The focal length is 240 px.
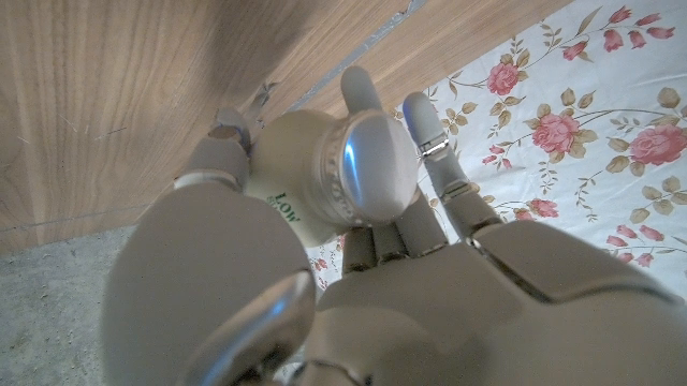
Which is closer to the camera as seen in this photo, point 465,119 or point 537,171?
point 537,171

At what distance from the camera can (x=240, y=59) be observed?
23.5cm

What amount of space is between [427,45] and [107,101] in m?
0.375

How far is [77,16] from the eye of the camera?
15.1cm

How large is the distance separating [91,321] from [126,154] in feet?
1.830

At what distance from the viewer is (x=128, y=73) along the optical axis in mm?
203

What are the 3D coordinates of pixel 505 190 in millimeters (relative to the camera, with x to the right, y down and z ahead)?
(293, -23, 433)

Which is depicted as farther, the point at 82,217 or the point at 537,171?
the point at 82,217

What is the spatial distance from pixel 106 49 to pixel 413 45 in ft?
1.047

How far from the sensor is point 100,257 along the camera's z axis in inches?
25.91

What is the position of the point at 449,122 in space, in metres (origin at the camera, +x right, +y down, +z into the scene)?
(0.209, -0.149, 0.472)

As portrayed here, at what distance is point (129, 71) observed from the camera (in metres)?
0.202

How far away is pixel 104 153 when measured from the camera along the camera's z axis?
311 millimetres

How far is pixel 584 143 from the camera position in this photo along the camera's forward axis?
0.361 metres

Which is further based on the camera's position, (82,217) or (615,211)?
(82,217)

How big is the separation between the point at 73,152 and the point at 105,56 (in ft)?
0.597

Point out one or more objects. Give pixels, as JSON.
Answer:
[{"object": "silver cap", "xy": [370, 165]}]

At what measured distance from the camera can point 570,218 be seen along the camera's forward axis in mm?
385
